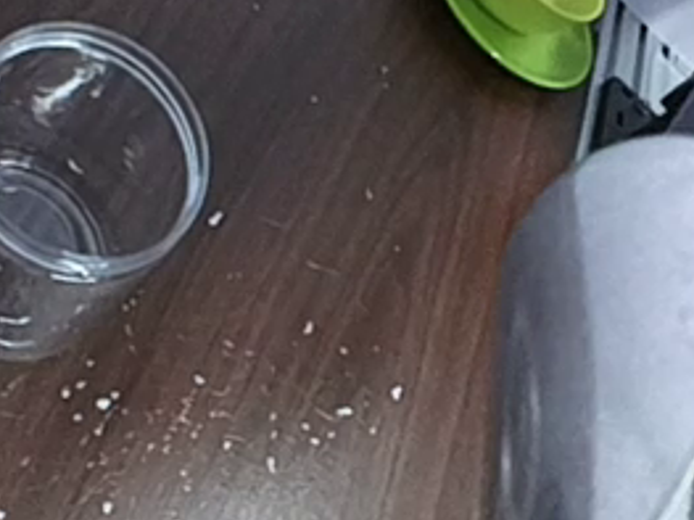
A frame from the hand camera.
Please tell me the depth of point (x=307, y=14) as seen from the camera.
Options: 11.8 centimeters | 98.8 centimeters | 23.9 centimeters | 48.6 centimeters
48.6 centimeters
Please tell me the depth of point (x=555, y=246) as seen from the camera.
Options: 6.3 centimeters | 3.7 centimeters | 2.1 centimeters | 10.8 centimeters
10.8 centimeters
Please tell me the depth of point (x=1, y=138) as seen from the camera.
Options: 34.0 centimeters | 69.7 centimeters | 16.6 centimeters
34.0 centimeters
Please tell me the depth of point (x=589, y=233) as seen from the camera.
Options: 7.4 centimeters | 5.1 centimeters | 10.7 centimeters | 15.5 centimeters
10.7 centimeters
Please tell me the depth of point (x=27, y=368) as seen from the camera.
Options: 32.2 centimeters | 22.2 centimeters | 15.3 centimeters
32.2 centimeters
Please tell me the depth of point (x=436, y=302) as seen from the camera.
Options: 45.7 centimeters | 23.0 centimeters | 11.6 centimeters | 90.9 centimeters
45.7 centimeters
